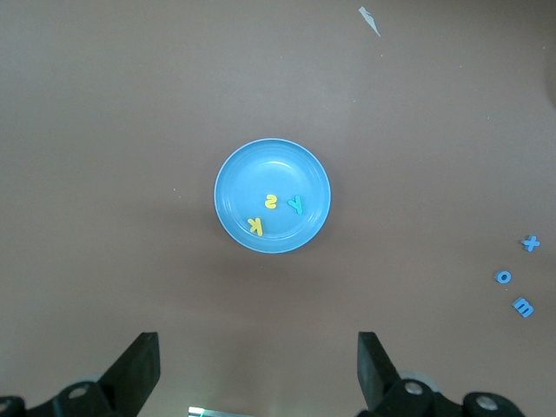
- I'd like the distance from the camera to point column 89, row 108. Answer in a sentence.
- It's about 56.4 cm away.
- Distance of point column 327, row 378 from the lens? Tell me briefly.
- Somewhere near 66.7 cm.
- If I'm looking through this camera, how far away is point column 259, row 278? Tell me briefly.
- Roughly 62.6 cm.
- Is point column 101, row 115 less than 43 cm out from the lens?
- no
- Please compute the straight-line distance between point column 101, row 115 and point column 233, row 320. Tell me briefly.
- ~43.3 cm
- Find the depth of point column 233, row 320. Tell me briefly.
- Estimated at 64.1 cm.
